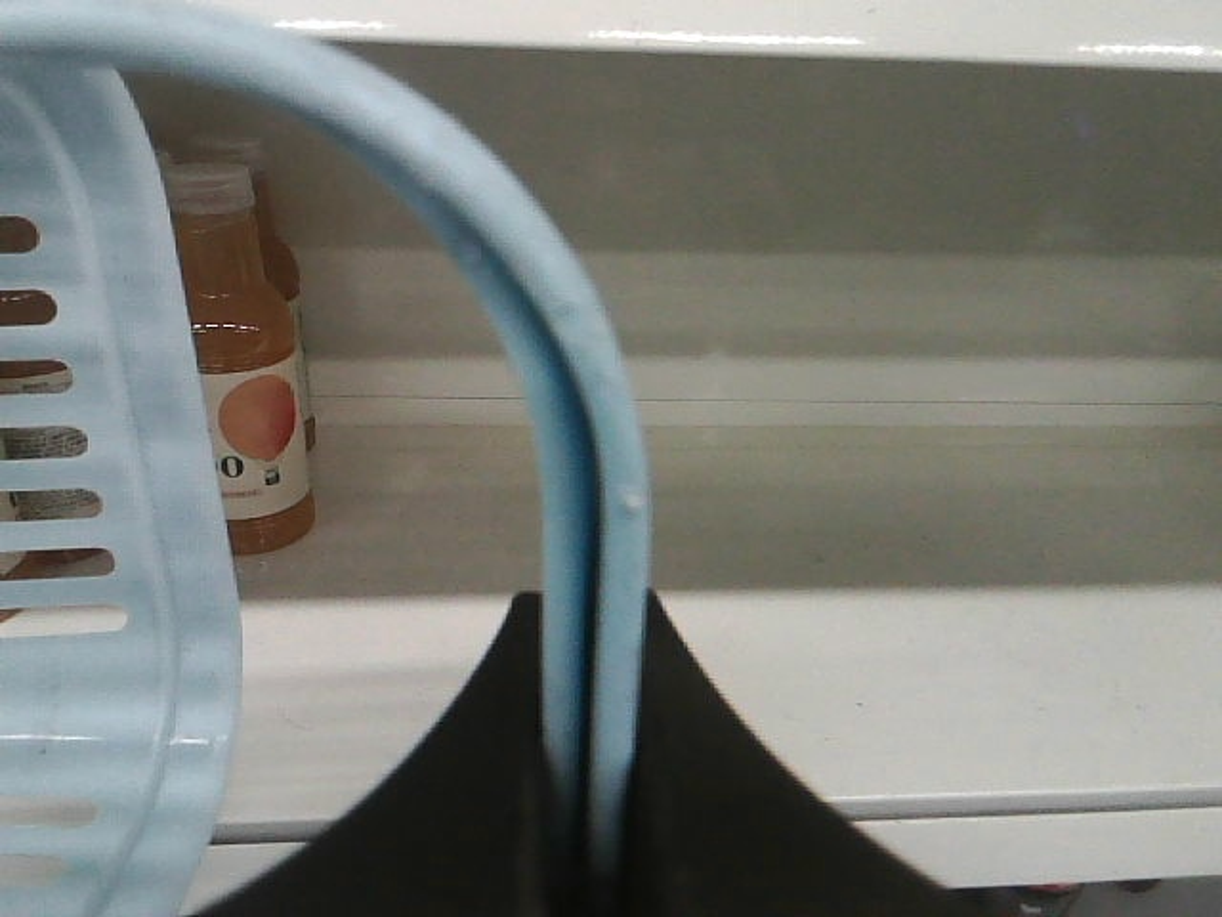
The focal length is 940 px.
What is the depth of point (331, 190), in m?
0.525
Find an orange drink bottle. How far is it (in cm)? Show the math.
Location: (245, 373)
Edge pixels: (218, 164), (287, 544)
Size in pixels = √((287 − 218)² + (544 − 164)²) = 386 px
True size ≈ 18.5 cm
Depth = focal length × true size ÷ size in pixels = 940 × 18.5 ÷ 386 = 45.1 cm
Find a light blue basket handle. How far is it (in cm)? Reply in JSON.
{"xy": [575, 419], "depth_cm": 8.9}
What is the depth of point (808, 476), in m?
0.567
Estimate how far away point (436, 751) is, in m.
0.079
